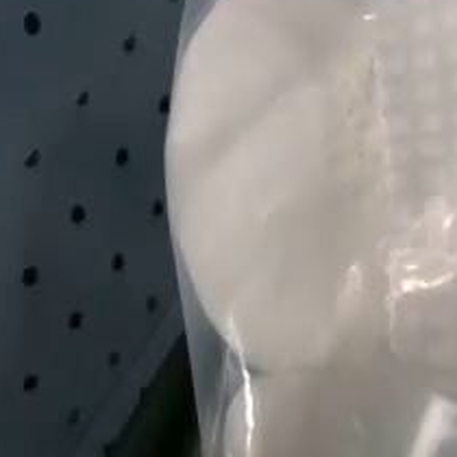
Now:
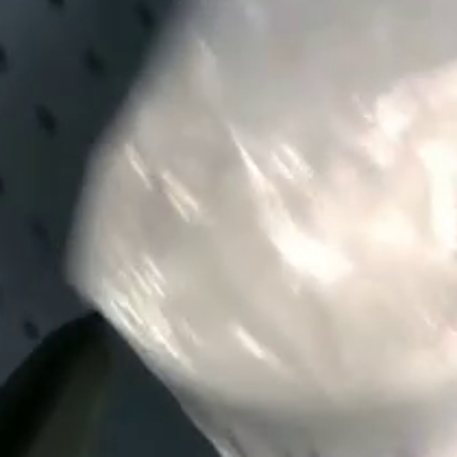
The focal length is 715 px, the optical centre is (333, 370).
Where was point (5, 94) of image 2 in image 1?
[36, 301]
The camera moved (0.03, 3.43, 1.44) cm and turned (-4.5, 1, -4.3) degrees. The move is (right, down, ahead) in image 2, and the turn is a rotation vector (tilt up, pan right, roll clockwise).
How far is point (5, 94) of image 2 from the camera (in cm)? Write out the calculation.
In image 1: (36, 301)
Lens distortion: small
With the camera's turn undone = (36, 301) rotated by (4.5, -1, 4.3) degrees = (26, 220)
Parallax in y = 220 - 94 = 126 px
Pixels from centre = 220 - 370 = -150 px
Depth = (focal length * move down - pixels from centre * move ahead) / parallax = (715 * 3.43 - (-150) * 1.44) / 126 = (2452.45 - (-216)) / 126 = 2668.45 / 126 = 21.2 cm
